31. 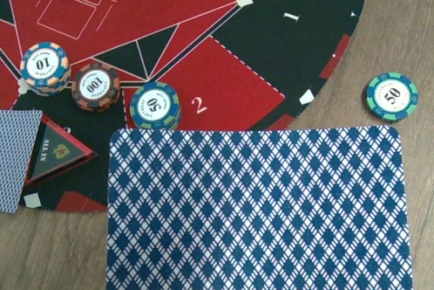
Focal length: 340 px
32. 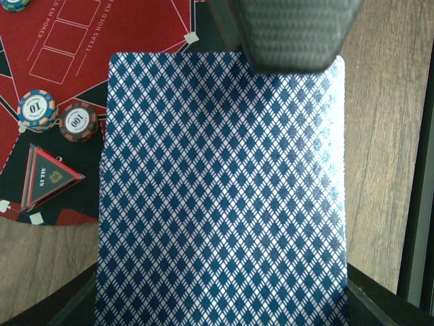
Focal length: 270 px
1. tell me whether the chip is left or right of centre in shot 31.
right
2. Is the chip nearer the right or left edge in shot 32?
left
